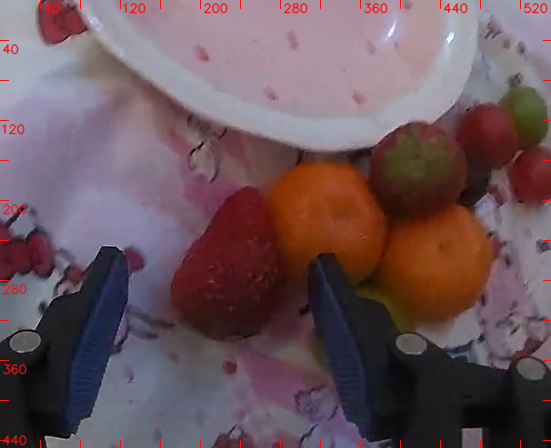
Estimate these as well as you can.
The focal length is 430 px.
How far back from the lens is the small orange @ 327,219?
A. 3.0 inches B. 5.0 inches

B. 5.0 inches

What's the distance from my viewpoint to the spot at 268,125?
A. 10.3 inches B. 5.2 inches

B. 5.2 inches

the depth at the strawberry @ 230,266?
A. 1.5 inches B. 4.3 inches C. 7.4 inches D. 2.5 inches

B. 4.3 inches

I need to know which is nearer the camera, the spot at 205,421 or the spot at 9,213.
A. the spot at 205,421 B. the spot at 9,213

B. the spot at 9,213

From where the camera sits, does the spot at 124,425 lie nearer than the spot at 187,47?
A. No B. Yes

B. Yes

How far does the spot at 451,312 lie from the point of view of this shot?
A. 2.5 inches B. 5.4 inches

B. 5.4 inches

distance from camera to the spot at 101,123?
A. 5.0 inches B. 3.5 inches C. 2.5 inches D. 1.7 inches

A. 5.0 inches

